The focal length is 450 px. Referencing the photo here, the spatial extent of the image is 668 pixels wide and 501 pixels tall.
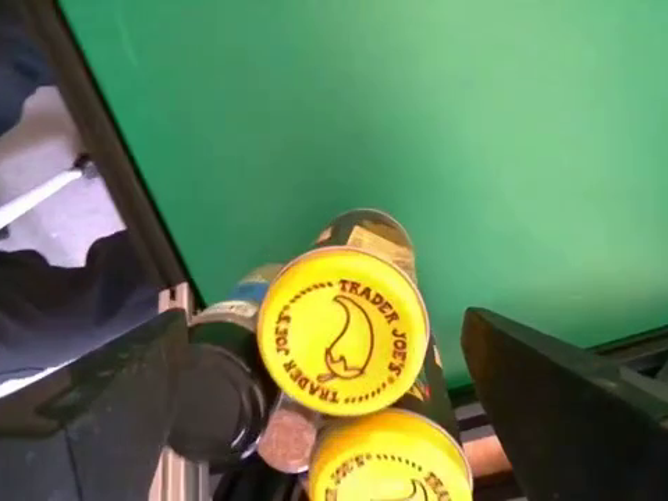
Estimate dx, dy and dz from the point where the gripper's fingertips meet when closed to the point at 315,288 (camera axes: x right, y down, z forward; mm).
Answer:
(-5, -7, 20)

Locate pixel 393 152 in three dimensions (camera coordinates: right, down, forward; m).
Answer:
(0.028, -0.047, 0.220)

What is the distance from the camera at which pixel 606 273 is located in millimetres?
220

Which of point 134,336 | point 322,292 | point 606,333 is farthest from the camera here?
point 606,333

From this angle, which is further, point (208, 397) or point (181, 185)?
point (181, 185)

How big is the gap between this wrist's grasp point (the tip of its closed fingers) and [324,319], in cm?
2.1

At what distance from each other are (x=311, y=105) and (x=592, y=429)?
0.183m

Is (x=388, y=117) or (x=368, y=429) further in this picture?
(x=388, y=117)

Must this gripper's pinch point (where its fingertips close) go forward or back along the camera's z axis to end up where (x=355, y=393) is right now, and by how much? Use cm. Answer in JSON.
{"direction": "forward", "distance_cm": 2.3}

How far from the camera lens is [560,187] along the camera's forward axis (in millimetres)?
214

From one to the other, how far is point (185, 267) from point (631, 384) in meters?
0.218

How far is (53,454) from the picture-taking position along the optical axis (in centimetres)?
5.0

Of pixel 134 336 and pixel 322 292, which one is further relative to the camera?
pixel 322 292

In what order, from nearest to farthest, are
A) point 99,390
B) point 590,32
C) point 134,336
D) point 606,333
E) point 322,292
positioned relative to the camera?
point 99,390 → point 134,336 → point 322,292 → point 590,32 → point 606,333

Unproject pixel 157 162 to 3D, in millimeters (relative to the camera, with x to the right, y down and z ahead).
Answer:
(-95, -48, 235)

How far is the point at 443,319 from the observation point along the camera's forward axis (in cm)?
23.5

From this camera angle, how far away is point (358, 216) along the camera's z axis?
8.48 inches

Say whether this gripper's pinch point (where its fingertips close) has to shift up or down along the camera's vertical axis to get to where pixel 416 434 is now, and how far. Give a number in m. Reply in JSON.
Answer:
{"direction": "down", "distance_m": 0.035}

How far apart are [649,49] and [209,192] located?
206 millimetres

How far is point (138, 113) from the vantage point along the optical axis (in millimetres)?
230

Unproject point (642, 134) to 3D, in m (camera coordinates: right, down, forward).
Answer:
(0.132, -0.050, 0.206)

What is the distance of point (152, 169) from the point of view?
23.6 centimetres

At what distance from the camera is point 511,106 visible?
21.0 cm

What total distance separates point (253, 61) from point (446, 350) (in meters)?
0.174

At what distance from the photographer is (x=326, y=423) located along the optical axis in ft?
0.486

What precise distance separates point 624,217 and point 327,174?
5.32 inches

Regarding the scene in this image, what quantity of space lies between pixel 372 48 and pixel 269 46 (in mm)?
49
